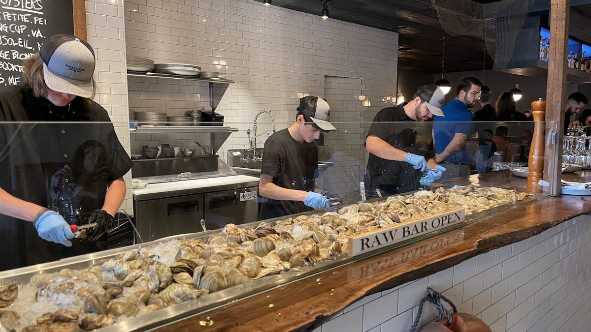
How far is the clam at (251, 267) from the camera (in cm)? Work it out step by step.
Edges: (250, 256), (250, 278)
Physical size ≈ 5.7 cm
Apparent size = 278 - 256 = 22 px
Focal length ≈ 410 px
Distance from the camera = focal length · physical size / apparent size = 410 · 5.7 / 22 = 106.2 cm
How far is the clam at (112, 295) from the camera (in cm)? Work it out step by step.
Edges: (105, 297), (122, 288)
Physical size ≈ 4.2 cm
Apparent size = √((122 - 105)² + (297 - 288)²) = 19 px
Distance from the camera = focal length · physical size / apparent size = 410 · 4.2 / 19 = 90.6 cm
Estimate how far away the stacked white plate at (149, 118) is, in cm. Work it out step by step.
Edges: (136, 118), (167, 119)
Physical size ≈ 30.8 cm
Apparent size = √((167 - 136)² + (119 - 118)²) = 31 px
Distance from the camera = focal length · physical size / apparent size = 410 · 30.8 / 31 = 407.4 cm
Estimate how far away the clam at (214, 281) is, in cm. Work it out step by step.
Edges: (198, 287), (227, 287)
Physical size ≈ 6.9 cm
Apparent size = 227 - 198 = 29 px
Distance from the camera = focal length · physical size / apparent size = 410 · 6.9 / 29 = 97.6 cm
